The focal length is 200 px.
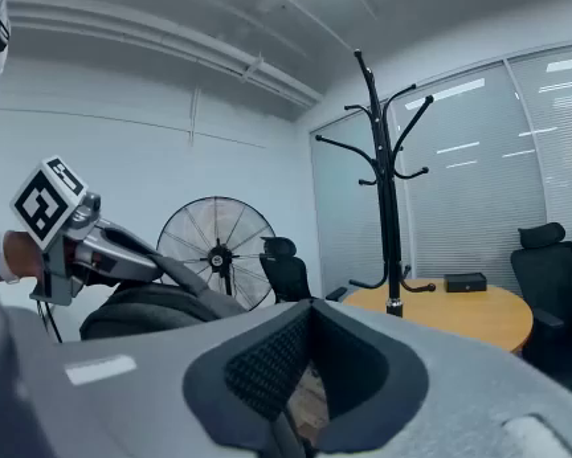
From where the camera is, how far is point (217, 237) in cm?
124.2

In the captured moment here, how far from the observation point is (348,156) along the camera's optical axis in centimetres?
191.0

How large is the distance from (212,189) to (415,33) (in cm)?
249.0

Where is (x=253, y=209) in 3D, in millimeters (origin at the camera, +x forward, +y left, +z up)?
(1273, 209, 121)

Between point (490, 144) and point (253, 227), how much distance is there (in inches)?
70.57

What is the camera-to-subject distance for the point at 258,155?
2142mm

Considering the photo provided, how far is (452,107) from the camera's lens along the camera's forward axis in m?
1.076

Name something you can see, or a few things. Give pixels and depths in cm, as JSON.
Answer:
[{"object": "backpack", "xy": [152, 314], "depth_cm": 18.7}]

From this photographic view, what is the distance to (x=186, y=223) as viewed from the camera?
44.99 inches

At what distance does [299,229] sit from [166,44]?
89.52 inches

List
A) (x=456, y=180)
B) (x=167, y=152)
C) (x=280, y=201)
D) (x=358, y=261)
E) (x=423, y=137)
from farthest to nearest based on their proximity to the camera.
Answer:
(x=280, y=201) > (x=358, y=261) > (x=167, y=152) > (x=423, y=137) > (x=456, y=180)

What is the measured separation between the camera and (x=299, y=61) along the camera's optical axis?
205.6cm

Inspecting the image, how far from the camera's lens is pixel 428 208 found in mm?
1353

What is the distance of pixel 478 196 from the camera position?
1.042 m

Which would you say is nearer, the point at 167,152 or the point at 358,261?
the point at 167,152

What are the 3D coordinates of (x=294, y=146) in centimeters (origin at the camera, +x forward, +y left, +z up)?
(245.6, -9.7, 107.5)

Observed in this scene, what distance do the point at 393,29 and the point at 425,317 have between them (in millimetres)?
2511

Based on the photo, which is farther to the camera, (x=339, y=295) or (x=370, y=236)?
(x=370, y=236)
